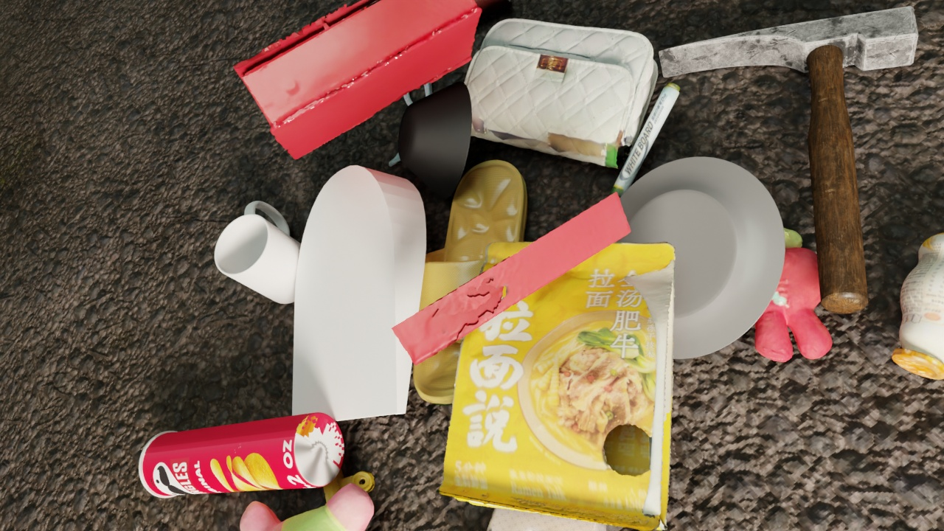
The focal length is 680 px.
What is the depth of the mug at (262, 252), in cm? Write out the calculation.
Opposite edges: (261, 201), (262, 295)
Physical size parallel to the image plane: about 10.8 cm
Size in pixels = sqrt((262 - 261)^2 + (295 - 201)^2) = 94 px
Distance = focal length * physical size / size in pixels = 680 * 10.8 / 94 = 78.1 cm
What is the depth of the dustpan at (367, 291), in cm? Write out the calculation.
Opposite edges: (372, 169), (341, 420)
Physical size parallel to the image plane: about 26.0 cm
Size in pixels = sqrt((372 - 341)^2 + (420 - 169)^2) = 253 px
Distance = focal length * physical size / size in pixels = 680 * 26.0 / 253 = 69.9 cm
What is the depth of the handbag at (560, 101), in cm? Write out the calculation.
Opposite edges: (467, 68), (647, 107)
Physical size parallel to the image plane: about 19.2 cm
Size in pixels = sqrt((647 - 467)^2 + (107 - 68)^2) = 184 px
Distance = focal length * physical size / size in pixels = 680 * 19.2 / 184 = 71.0 cm
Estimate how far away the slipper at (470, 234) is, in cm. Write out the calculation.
Opposite edges: (513, 165), (416, 390)
Physical size parallel to the image plane: about 24.3 cm
Size in pixels = sqrt((513 - 416)^2 + (390 - 165)^2) = 245 px
Distance = focal length * physical size / size in pixels = 680 * 24.3 / 245 = 67.4 cm
